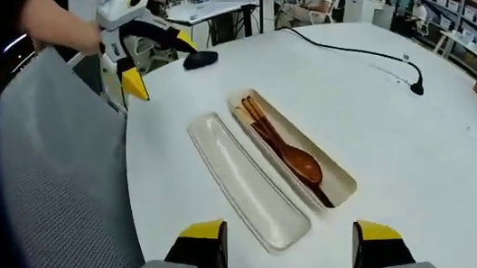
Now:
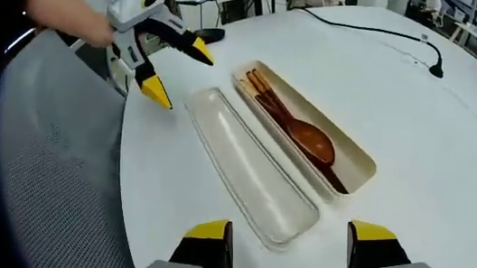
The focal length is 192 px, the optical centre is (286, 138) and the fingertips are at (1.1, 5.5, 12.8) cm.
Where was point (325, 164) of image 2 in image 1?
[314, 184]
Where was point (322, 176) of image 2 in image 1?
[312, 193]
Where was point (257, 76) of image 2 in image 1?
[252, 103]
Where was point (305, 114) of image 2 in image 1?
[296, 140]
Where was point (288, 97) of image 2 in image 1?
[281, 124]
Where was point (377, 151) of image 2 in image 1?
[359, 168]
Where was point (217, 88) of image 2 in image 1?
[215, 114]
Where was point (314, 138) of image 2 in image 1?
[304, 162]
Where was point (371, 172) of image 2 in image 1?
[353, 189]
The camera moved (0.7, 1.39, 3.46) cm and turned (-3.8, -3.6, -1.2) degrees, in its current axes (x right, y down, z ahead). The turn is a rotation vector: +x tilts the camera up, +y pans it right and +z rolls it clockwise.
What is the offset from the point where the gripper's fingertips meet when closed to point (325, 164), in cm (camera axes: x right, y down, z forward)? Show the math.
In image 1: (314, 184)
Lens distortion: small
Without the rotation = (314, 184) rotated by (3.8, 3.6, 1.2) degrees = (325, 172)
Disparity in y = 172 - 164 = 8 px, too small to triangulate
Depth ~ 17.4 cm
Right of the camera ~ 3.6 cm
Down from the camera ~ 2.5 cm
Offset = (right, down, depth) - fingertips = (3.6, 2.5, 17.4) - (1.1, 5.5, 12.8) = (2.5, -3.0, 4.6) cm
If I closed now, would that point be between the fingertips? no
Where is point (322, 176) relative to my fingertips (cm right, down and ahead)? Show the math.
In image 1: (312, 193)
Lens distortion: small
Without the rotation = (312, 193) rotated by (3.8, 3.6, 1.2) degrees = (323, 181)
Disparity in y = 181 - 176 = 5 px, too small to triangulate
Depth ~ 15.5 cm
Right of the camera ~ 3.0 cm
Down from the camera ~ 3.2 cm
Offset = (right, down, depth) - fingertips = (3.0, 3.2, 15.5) - (1.1, 5.5, 12.8) = (1.9, -2.3, 2.7) cm
If I closed now, would that point be between the fingertips? no
